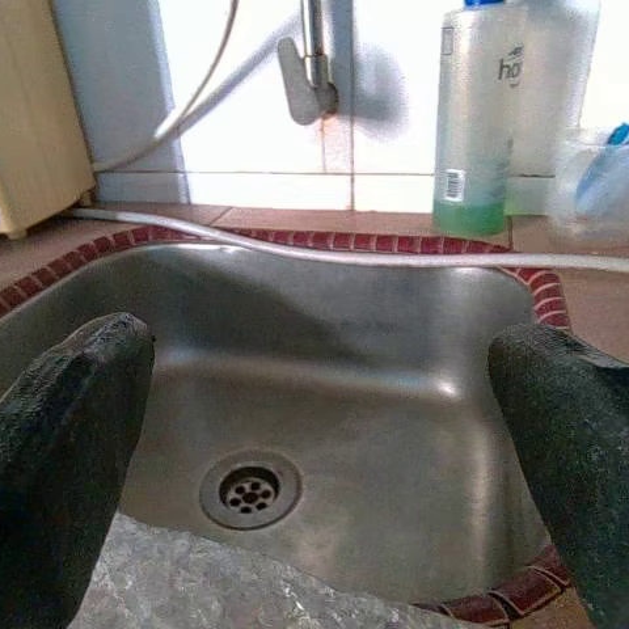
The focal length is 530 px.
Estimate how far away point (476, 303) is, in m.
0.412
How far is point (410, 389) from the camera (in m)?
0.483
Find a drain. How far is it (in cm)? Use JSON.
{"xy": [250, 490], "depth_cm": 44.8}
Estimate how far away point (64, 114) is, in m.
0.551
